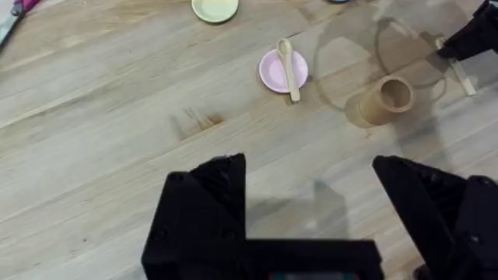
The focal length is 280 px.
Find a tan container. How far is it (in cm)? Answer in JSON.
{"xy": [387, 100], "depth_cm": 44.2}
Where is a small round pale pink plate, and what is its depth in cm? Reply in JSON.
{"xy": [272, 71], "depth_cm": 46.7}
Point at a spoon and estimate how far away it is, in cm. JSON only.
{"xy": [284, 47], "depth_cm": 46.4}
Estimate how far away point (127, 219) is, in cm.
40.7
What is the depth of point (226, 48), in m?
0.480
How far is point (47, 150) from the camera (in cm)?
42.9
